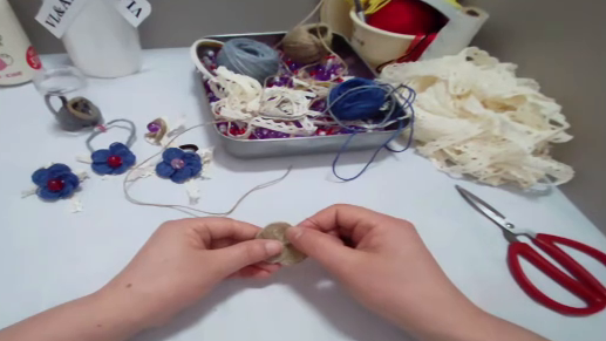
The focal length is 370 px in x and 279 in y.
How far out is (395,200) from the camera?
38.5 centimetres

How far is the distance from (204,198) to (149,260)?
14.2 centimetres

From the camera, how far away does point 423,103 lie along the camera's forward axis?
18.01 inches

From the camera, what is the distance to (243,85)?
408 mm

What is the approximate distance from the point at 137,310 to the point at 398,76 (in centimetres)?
44.1

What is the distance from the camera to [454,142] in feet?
1.39

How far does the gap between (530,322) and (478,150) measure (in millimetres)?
212

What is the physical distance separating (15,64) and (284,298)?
478 mm

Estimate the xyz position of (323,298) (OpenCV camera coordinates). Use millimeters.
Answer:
(17, 134, 280)

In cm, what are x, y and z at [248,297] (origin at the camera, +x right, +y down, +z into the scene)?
(-4.1, 13.2, 26.9)

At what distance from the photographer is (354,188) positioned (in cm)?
39.0

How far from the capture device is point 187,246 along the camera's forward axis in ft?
0.72

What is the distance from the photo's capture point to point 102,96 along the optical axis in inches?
17.52

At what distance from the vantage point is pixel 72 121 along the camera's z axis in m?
0.38

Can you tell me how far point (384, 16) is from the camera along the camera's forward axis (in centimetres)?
53.3

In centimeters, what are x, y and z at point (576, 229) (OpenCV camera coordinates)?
(24.5, 7.8, 39.3)

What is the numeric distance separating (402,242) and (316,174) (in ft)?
0.56
